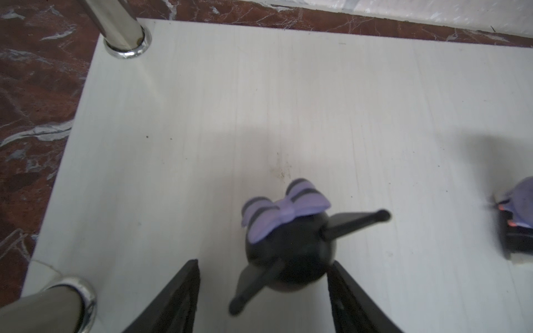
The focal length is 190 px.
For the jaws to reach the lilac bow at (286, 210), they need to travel 1 cm to the right, 5 cm up and 1 cm back.
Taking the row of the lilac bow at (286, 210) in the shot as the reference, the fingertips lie below it.
